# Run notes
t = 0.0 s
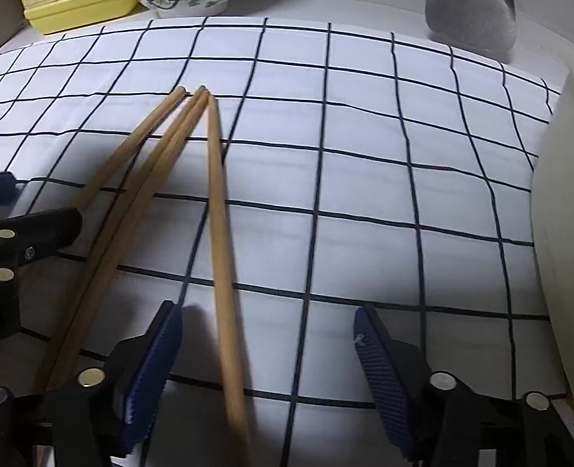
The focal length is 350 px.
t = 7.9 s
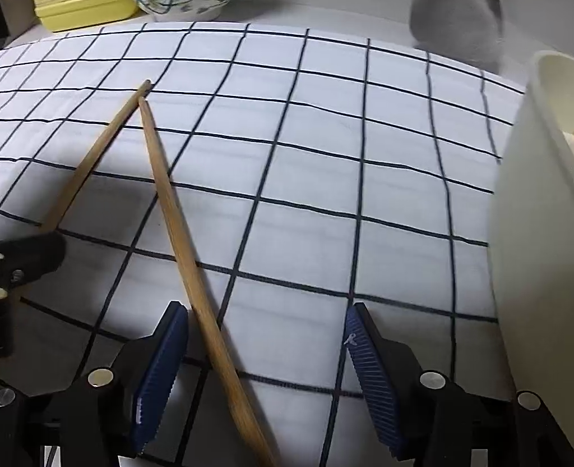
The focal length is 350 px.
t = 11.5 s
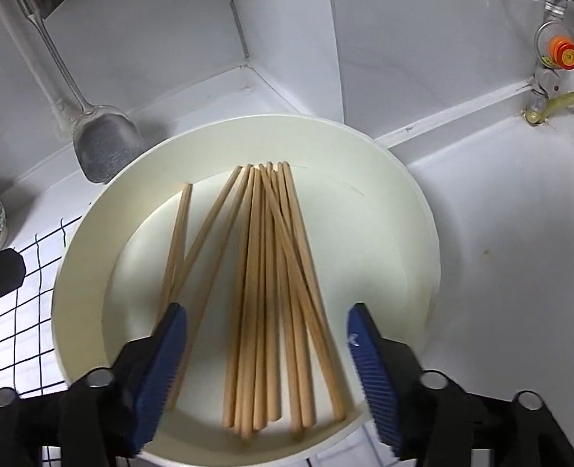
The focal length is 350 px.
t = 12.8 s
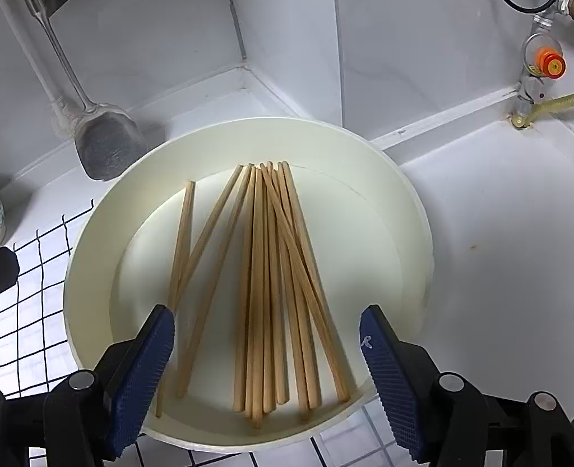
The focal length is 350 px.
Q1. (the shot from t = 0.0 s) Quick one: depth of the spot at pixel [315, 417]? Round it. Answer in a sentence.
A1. It's 11 centimetres away.

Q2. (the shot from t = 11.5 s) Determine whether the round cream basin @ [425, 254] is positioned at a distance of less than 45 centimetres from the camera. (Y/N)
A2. Y

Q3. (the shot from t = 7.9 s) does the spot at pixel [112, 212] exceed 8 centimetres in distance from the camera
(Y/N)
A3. Y

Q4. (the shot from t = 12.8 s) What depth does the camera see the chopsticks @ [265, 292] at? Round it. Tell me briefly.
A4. Around 28 centimetres.

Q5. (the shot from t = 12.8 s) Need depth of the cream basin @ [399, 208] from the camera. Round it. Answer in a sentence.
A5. Its depth is about 27 centimetres.

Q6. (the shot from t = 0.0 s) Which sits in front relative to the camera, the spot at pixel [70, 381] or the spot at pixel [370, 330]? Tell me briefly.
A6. Closer: the spot at pixel [70, 381]

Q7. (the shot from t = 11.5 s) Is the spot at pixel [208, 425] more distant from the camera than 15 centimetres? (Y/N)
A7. Y

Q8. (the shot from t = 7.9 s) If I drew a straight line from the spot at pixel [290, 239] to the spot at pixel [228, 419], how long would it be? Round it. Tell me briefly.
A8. ~8 centimetres

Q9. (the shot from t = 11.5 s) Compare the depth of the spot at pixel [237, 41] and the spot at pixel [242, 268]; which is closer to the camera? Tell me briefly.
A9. Should be the spot at pixel [242, 268].

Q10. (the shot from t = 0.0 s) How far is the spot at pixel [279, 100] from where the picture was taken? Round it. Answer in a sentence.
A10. Its depth is about 19 centimetres.

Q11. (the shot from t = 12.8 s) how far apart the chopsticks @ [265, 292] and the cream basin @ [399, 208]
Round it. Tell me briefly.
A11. Just about 13 centimetres.

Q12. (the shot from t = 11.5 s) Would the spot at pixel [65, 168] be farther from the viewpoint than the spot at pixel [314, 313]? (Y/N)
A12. Y

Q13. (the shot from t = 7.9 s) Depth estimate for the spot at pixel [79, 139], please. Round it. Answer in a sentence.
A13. I'd say 18 centimetres.

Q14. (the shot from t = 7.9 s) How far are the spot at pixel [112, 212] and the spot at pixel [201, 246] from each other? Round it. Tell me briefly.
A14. roughly 5 centimetres

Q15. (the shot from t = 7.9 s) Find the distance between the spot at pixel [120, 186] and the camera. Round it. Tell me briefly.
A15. About 16 centimetres from the camera.

